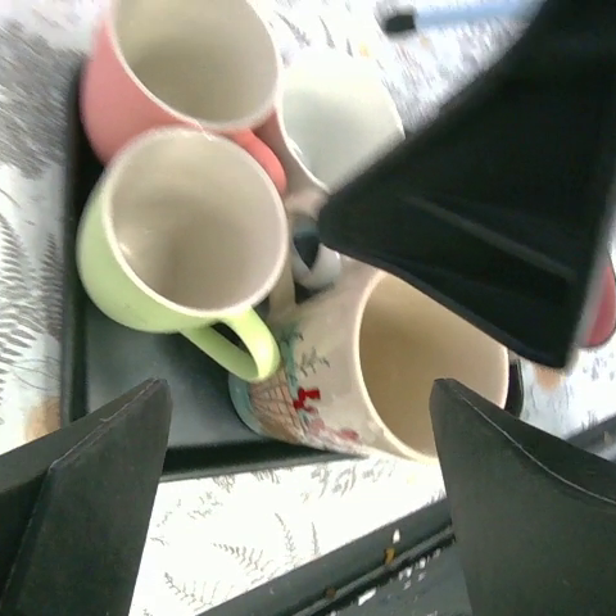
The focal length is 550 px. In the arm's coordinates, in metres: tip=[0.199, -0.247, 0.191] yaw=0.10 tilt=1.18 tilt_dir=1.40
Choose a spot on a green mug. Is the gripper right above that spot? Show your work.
Green mug: pixel (182, 231)
Where the gripper would land: (121, 410)
Offset right in the image ~ 0.019 m
Offset up in the image ~ 0.099 m
Image right, in the arm's axes = (cos(yaw), sin(yaw)) = (cos(0.10), sin(0.10)) = (0.995, 0.100)
Image up, in the arm's axes = (-sin(yaw), cos(yaw)) = (-0.100, 0.995)
Move = offset right * image right + offset up * image up = 0.019 * (0.995, 0.100) + 0.099 * (-0.100, 0.995) = (0.009, 0.100) m
New position = tip + move = (0.199, -0.247) + (0.009, 0.100) = (0.208, -0.147) m
Distance to move = sqrt(0.009**2 + 0.100**2) = 0.100 m
Lined up (within 0.02 m)? 0.100 >= 0.02, so no
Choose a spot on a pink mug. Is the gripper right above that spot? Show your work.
Pink mug: pixel (189, 71)
Where the gripper would land: (121, 410)
Offset right in the image ~ 0.010 m
Offset up in the image ~ 0.185 m
Image right, in the arm's axes = (cos(yaw), sin(yaw)) = (cos(0.10), sin(0.10)) = (0.995, 0.100)
Image up, in the arm's axes = (-sin(yaw), cos(yaw)) = (-0.100, 0.995)
Move = offset right * image right + offset up * image up = 0.010 * (0.995, 0.100) + 0.185 * (-0.100, 0.995) = (-0.009, 0.185) m
New position = tip + move = (0.199, -0.247) + (-0.009, 0.185) = (0.190, -0.062) m
Distance to move = sqrt((-0.009)**2 + 0.185**2) = 0.185 m
Lined up (within 0.02 m)? 0.185 >= 0.02, so no
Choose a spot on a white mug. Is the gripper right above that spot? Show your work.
White mug: pixel (336, 109)
Where the gripper would land: (121, 410)
Offset right in the image ~ 0.102 m
Offset up in the image ~ 0.187 m
Image right, in the arm's axes = (cos(yaw), sin(yaw)) = (cos(0.10), sin(0.10)) = (0.995, 0.100)
Image up, in the arm's axes = (-sin(yaw), cos(yaw)) = (-0.100, 0.995)
Move = offset right * image right + offset up * image up = 0.102 * (0.995, 0.100) + 0.187 * (-0.100, 0.995) = (0.083, 0.196) m
New position = tip + move = (0.199, -0.247) + (0.083, 0.196) = (0.282, -0.051) m
Distance to move = sqrt(0.083**2 + 0.196**2) = 0.213 m
Lined up (within 0.02 m)? 0.213 >= 0.02, so no
